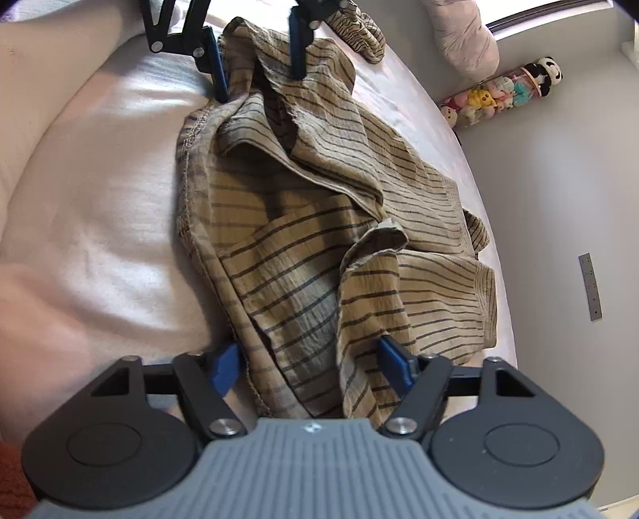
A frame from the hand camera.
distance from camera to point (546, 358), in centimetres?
The depth is 145.9 centimetres.
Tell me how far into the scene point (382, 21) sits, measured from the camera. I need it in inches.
That's 48.9 inches.
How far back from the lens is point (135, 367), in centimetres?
Its depth is about 7.6 centimetres.
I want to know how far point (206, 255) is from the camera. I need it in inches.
4.9 inches, roughly.
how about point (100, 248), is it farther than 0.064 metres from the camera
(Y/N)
Y
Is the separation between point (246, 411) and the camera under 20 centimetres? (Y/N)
Y
